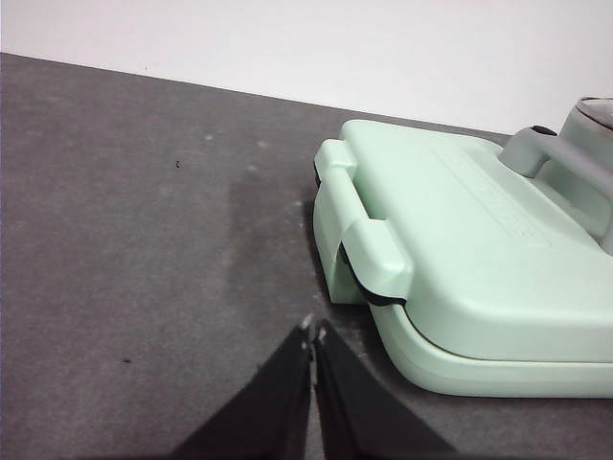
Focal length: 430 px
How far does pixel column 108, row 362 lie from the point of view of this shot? around 23.7 centimeters
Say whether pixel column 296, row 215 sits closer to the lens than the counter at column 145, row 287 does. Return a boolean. false
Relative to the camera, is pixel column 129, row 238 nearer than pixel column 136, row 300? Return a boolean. false
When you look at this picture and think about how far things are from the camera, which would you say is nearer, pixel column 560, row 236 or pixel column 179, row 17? pixel column 560, row 236
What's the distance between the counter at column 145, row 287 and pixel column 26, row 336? around 7.1 centimeters
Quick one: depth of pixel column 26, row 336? around 23.8 centimeters
